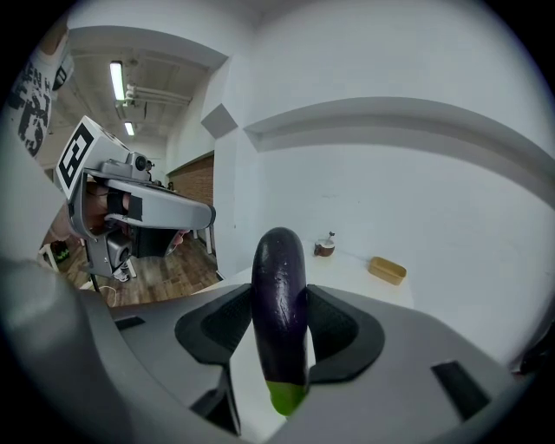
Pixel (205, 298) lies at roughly 7 cm from the camera.
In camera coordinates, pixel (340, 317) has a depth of 6 cm.
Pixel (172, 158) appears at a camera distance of 305 cm.
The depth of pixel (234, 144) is 87 cm.
